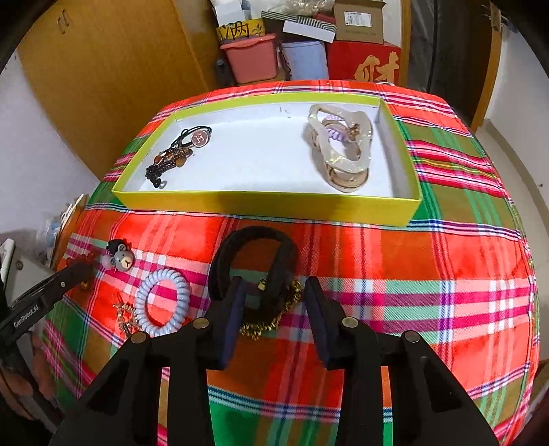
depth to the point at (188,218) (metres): 0.176
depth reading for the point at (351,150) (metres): 0.182
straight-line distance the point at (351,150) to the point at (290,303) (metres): 0.149
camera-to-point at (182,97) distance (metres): 0.570
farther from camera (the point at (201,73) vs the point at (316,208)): point at (201,73)
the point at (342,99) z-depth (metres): 0.195
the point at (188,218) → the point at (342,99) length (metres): 0.205
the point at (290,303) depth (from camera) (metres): 0.125
